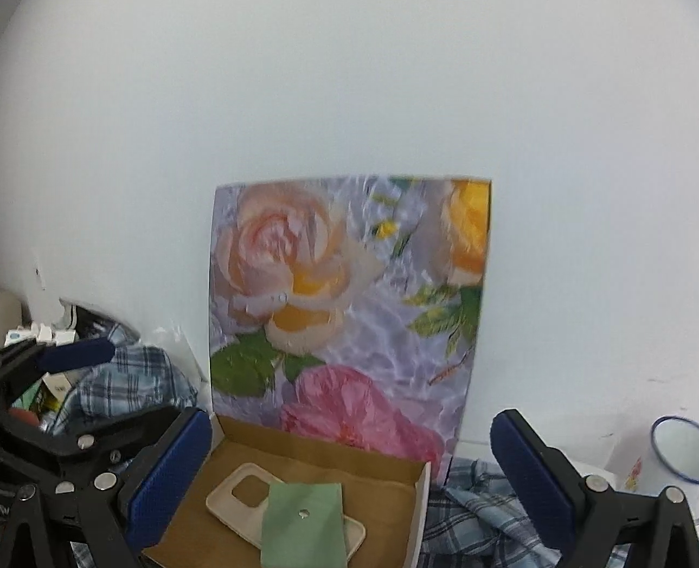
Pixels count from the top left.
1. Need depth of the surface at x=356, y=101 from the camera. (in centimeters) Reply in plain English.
The surface at x=356, y=101 has a depth from the camera of 29.5 cm.
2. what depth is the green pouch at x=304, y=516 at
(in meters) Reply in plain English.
The camera sees the green pouch at x=304, y=516 at a depth of 0.236 m.
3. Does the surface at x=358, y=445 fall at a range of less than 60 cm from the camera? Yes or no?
yes
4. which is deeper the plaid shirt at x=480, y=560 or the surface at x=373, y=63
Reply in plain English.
Between the plaid shirt at x=480, y=560 and the surface at x=373, y=63, the more distant from the lens is the surface at x=373, y=63.
